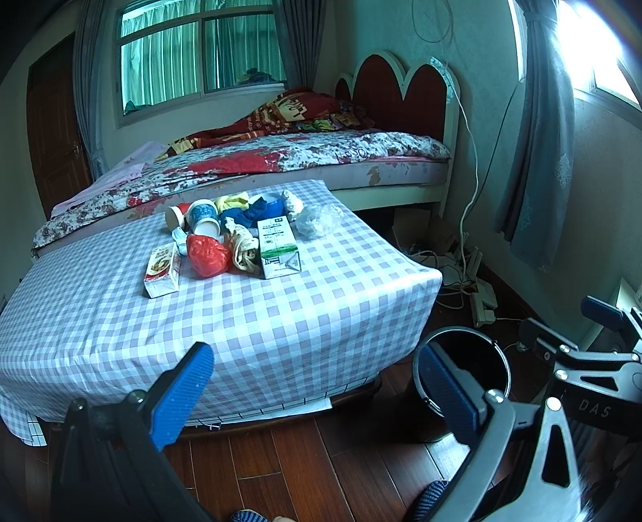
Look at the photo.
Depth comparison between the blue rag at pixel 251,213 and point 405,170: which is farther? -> Point 405,170.
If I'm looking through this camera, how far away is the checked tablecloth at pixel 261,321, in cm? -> ~29 cm.
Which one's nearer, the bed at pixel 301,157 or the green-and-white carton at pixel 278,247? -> The green-and-white carton.
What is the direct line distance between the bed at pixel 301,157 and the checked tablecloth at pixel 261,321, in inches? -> ~26 in.
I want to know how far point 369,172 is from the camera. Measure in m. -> ~0.86 m.
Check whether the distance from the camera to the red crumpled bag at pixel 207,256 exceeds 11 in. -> Yes.
